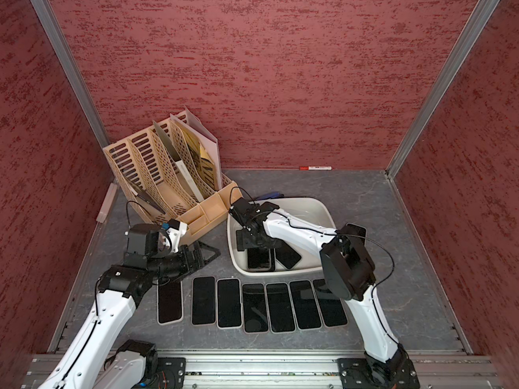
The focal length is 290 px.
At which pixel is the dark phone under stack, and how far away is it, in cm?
(263, 258), 94.1 cm
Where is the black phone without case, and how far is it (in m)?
(285, 256), 0.971 m
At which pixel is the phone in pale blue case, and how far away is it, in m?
(280, 308), 0.855 m
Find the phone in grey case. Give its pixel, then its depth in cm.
(303, 307), 84.5 cm
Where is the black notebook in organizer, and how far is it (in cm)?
(143, 193), 112.4 cm
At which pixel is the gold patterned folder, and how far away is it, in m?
(206, 141), 0.902 m
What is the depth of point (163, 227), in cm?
71.9
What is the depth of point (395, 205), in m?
1.150
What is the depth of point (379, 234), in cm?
103.9
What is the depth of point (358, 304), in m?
0.586
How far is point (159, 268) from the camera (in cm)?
64.0
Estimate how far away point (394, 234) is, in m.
1.042
